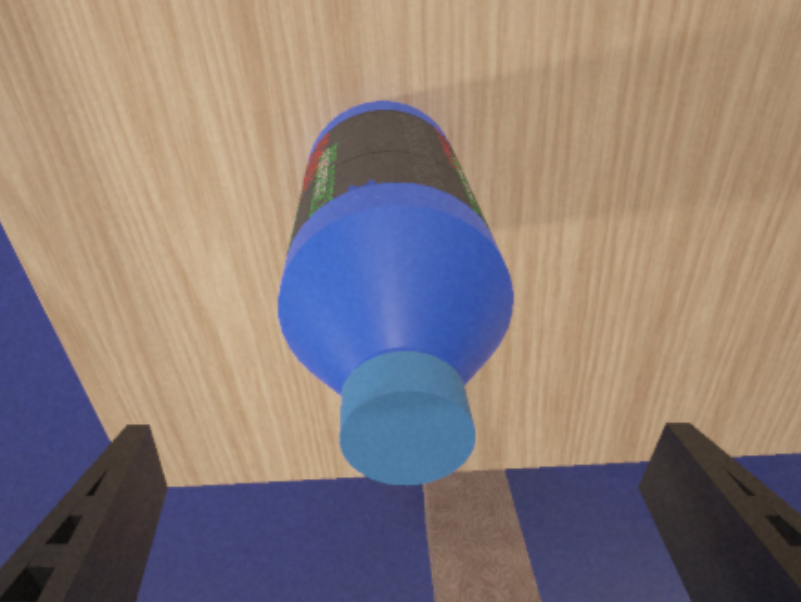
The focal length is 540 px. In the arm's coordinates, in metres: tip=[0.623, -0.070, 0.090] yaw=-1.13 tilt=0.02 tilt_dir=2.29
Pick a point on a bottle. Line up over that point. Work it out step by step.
Bottle: at (394, 290)
Spot straight below the gripper: (397, 407)
Offset right in the image ≈ 0.001 m
Offset up in the image ≈ 0.011 m
Image right, in the arm's axes = (cos(yaw), sin(yaw)) = (cos(-1.13), sin(-1.13)) = (0.427, -0.904)
Image up, in the arm's axes = (-sin(yaw), cos(yaw)) = (0.904, 0.427)
Move = offset right × image right + offset up × image up = 0.001 × (0.427, -0.904) + 0.011 × (0.904, 0.427) = (0.010, 0.004) m
Target = tip + move = (0.623, -0.070) + (0.010, 0.004) = (0.633, -0.066) m
Distance to move = √(0.010² + 0.004²) = 0.011 m
Lined up to begin with (within 0.02 m)? 0.011 < 0.02, so yes
